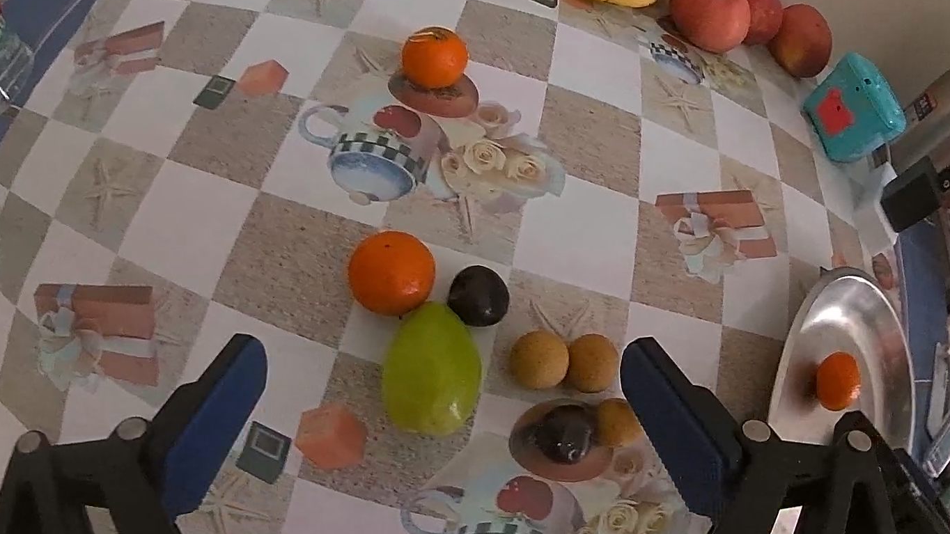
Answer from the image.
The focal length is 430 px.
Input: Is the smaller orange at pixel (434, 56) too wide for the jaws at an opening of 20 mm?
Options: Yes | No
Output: Yes
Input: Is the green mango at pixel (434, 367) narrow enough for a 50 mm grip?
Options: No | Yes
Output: Yes
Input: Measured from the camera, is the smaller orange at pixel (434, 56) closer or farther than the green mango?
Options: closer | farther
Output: farther
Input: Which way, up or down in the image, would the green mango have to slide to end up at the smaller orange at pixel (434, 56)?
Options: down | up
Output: up
